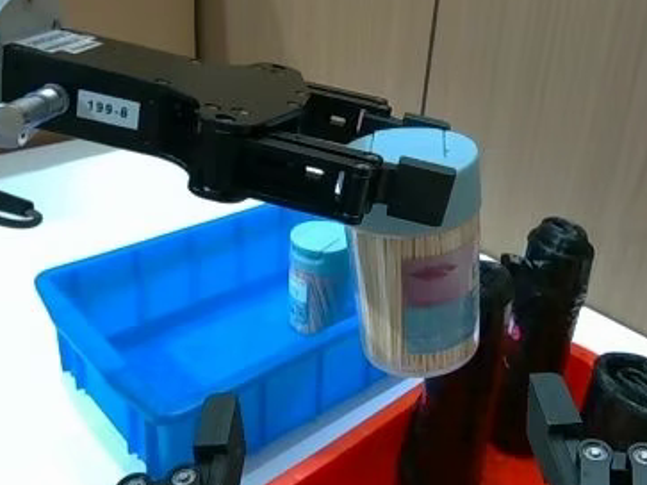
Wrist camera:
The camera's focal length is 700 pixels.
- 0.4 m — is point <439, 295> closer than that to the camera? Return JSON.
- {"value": true}
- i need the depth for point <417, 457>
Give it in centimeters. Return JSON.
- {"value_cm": 39.1}
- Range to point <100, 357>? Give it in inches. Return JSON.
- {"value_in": 16.8}
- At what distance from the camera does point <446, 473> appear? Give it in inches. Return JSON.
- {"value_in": 15.2}
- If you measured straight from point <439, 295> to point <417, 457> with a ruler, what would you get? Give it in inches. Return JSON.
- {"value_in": 7.0}
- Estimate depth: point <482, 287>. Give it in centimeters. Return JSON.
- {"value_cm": 34.4}
